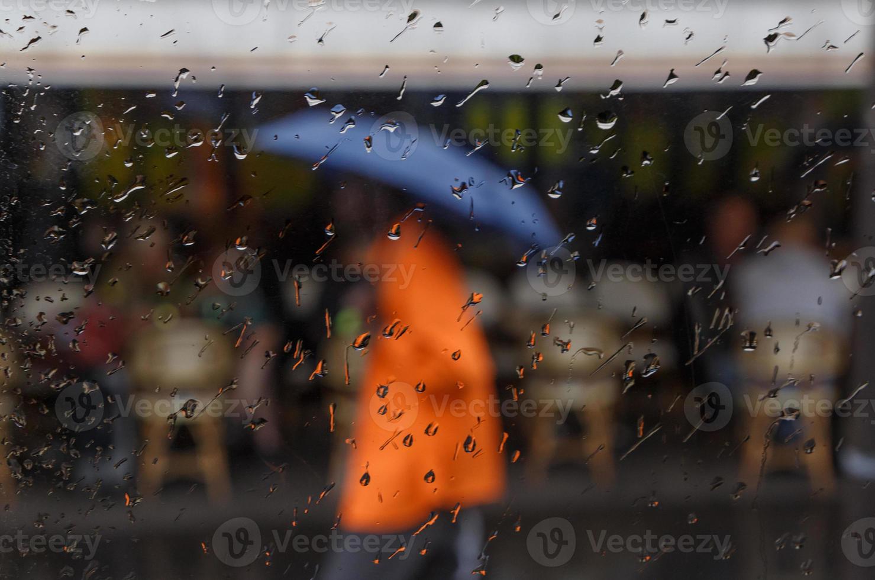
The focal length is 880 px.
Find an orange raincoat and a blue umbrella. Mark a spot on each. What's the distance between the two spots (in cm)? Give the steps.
Orange raincoat: pixel (423, 398), depth ≈ 273.0 cm
Blue umbrella: pixel (416, 166), depth ≈ 268.2 cm
Gap across the image ≈ 71.0 cm
Depth gap = 273.0 - 268.2 = 4.8 cm
Total distance = √(gap across the image² + depth gap²) = √(71.0² + 4.8²) = 71.2 cm
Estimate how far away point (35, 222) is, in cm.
268.1
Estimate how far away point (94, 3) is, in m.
2.654
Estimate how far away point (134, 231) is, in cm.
267.0
